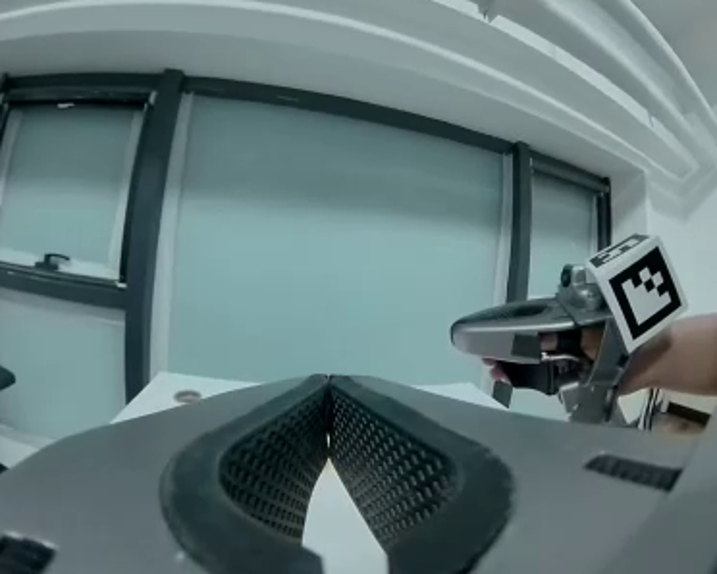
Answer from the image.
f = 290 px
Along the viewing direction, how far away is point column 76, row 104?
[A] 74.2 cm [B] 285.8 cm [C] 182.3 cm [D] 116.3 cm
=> A
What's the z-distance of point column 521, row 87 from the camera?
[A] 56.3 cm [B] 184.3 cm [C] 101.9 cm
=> C
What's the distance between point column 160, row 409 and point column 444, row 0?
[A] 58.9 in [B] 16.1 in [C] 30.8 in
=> A
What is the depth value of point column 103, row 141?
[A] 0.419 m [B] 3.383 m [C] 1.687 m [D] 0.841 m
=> D
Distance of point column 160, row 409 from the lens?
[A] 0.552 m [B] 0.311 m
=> A
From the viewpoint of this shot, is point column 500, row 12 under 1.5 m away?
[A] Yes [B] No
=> A
